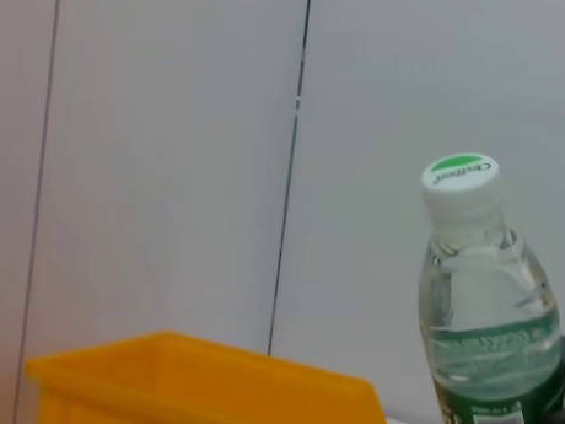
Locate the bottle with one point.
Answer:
(488, 354)

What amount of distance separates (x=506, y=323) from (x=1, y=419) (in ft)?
1.197

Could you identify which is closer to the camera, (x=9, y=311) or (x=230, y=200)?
(x=9, y=311)

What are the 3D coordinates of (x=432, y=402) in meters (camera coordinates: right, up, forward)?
(0.165, -0.210, 0.824)

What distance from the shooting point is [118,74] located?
1.973 feet

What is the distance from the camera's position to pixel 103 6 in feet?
1.894

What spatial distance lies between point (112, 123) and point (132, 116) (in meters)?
0.024

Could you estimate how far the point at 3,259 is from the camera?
1.703 ft

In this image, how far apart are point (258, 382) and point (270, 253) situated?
0.345 metres

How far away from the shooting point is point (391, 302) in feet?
2.773

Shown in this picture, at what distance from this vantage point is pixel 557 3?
78.9 cm

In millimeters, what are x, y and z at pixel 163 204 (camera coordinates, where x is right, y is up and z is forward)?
(-106, 7, 677)

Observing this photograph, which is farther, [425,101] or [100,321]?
[425,101]

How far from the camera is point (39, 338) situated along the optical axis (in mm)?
559

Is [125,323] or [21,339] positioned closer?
[21,339]

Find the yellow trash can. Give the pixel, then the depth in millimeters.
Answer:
[211,414], 419 millimeters

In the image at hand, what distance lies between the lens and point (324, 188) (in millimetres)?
883

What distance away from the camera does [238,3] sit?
757 millimetres

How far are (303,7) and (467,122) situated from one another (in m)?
0.244
